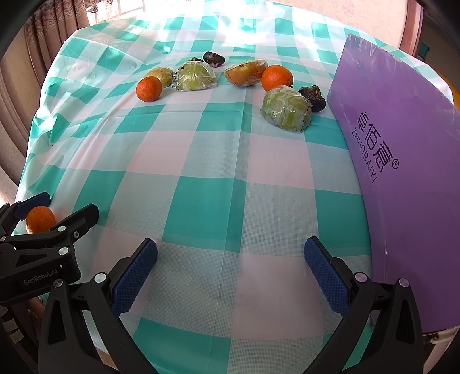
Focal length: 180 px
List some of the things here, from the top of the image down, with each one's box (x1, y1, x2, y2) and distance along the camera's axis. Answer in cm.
- dark dried fruit: [203, 51, 225, 67], 25.9 cm
- plastic-wrapped brown fruit: [224, 60, 268, 87], 18.4 cm
- plastic-wrapped green fruit: [172, 61, 218, 91], 20.3 cm
- yellow-green fruit: [144, 67, 173, 88], 22.5 cm
- plastic-wrapped green fruit: [260, 85, 312, 132], 15.8 cm
- dark dried fruit: [298, 85, 326, 112], 18.2 cm

